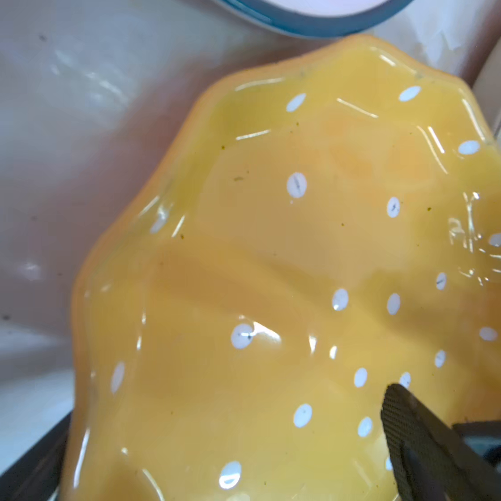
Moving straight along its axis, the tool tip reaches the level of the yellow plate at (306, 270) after 0.04 metres.
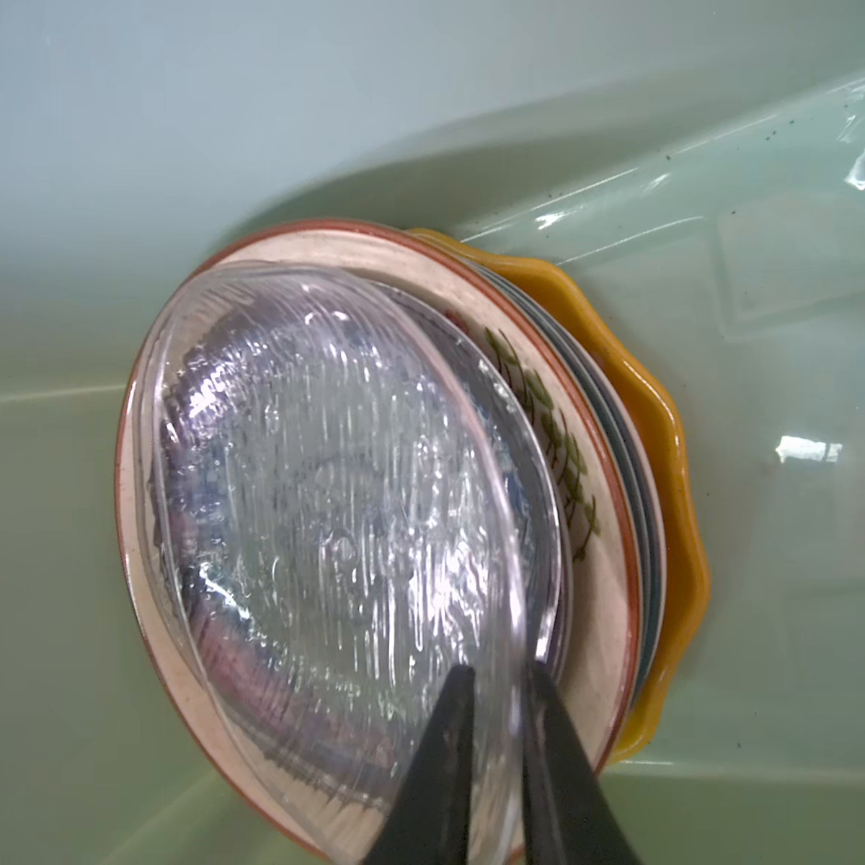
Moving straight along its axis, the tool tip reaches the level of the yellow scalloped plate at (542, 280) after 0.09 metres.
